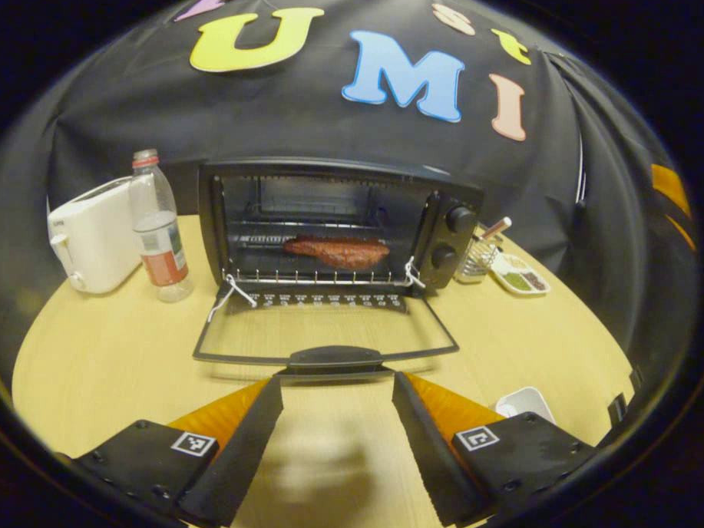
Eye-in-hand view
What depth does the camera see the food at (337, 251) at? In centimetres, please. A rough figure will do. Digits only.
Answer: 31
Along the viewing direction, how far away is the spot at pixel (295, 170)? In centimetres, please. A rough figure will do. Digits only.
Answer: 24
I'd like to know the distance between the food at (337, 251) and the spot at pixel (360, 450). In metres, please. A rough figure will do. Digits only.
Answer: 0.26
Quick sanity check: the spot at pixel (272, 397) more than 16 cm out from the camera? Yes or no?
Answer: no
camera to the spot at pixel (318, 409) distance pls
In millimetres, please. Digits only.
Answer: 198
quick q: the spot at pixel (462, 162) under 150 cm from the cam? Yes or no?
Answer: yes
